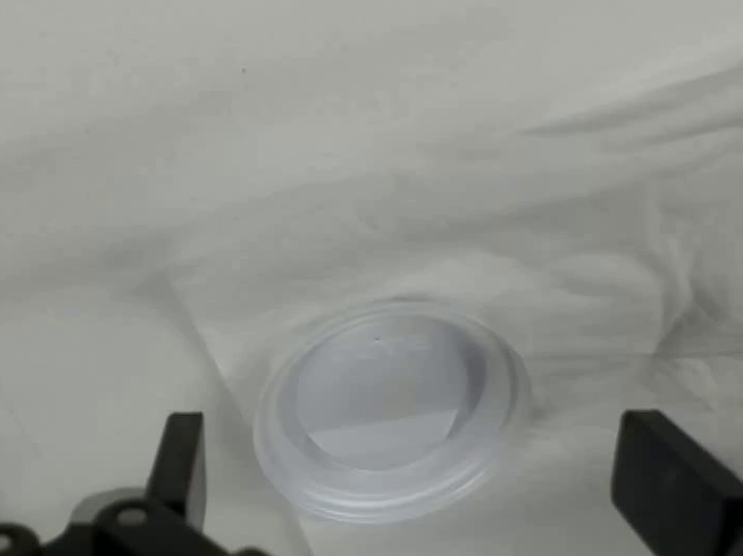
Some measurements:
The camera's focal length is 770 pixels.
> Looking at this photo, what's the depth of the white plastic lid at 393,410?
It's 270mm away.
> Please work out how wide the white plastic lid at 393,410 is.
Around 90mm, I'd say.
